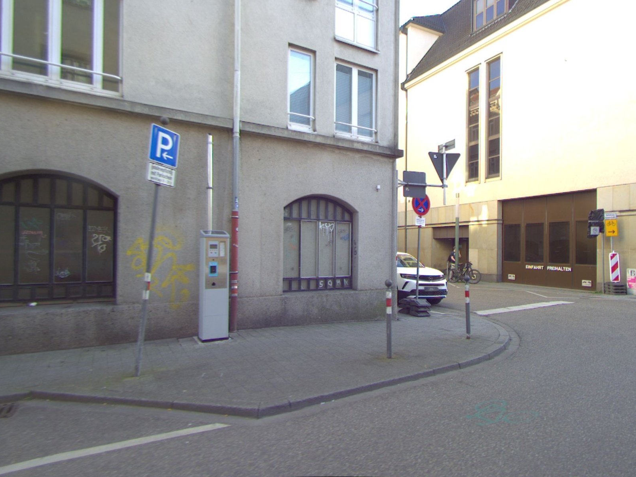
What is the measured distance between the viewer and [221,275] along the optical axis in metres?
6.26

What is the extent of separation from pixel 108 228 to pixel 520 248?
1837cm

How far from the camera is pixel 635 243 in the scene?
1409 centimetres

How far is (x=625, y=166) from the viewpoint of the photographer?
14417mm

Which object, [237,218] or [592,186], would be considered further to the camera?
[592,186]

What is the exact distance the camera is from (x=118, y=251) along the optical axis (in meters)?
6.16

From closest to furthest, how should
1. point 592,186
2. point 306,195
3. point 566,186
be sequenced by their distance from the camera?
point 306,195
point 592,186
point 566,186

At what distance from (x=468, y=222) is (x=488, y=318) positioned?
13.8 meters

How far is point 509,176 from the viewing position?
1903cm

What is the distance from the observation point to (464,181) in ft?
70.9

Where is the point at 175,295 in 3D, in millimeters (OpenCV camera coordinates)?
(-2329, 900, 6526)

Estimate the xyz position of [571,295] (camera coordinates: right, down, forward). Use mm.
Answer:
(8259, 1774, 12339)

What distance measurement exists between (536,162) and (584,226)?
4091 mm

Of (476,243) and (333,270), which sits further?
(476,243)

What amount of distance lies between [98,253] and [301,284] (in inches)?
140

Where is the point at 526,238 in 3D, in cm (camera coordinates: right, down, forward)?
(1175, -2, 2147)

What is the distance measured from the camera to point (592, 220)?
584 inches

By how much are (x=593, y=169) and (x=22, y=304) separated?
18.6 m

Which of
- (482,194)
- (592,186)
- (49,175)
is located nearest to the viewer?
(49,175)

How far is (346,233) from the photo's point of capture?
843cm

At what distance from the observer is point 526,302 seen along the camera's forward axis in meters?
10.8

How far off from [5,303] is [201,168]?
10.9ft

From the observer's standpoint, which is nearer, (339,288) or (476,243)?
(339,288)
